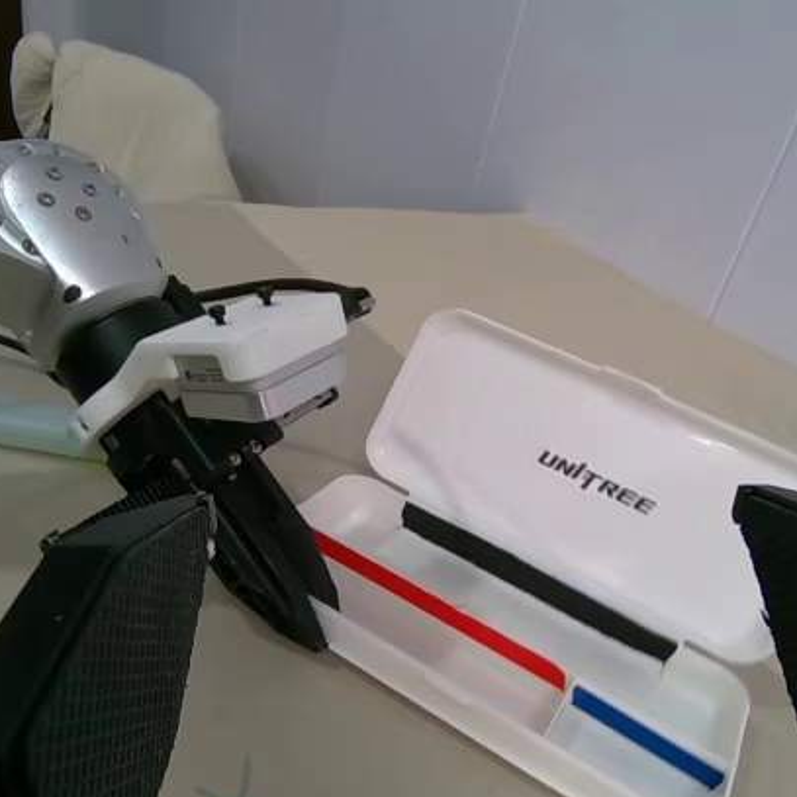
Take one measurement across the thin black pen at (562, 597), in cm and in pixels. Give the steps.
Physical size ≈ 12.8 cm
Endpoints: (404, 511), (669, 655)
Size in pixels = √((669 − 404)² + (655 − 511)²) = 302 px
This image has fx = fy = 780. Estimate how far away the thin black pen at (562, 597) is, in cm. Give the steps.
Depth = focal length × physical size / size in pixels = 780 × 12.8 / 302 = 33.1 cm
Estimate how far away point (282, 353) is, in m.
0.219
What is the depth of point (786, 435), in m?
0.579
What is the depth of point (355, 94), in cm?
93.3
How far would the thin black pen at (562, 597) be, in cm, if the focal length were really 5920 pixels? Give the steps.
Depth = focal length × physical size / size in pixels = 5920 × 12.8 / 302 = 250.9 cm
